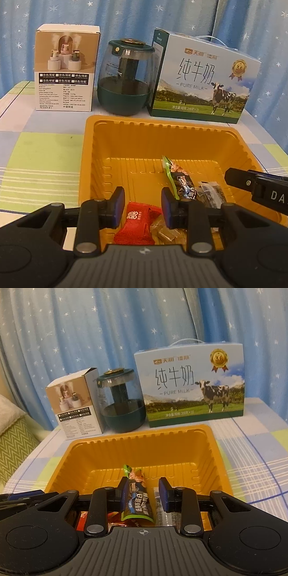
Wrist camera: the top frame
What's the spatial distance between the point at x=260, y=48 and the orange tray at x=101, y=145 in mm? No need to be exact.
Estimated: 668mm.

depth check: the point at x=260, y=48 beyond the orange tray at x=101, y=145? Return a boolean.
true

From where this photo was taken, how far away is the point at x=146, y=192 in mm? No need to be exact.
The point at x=146, y=192 sits about 289mm away.

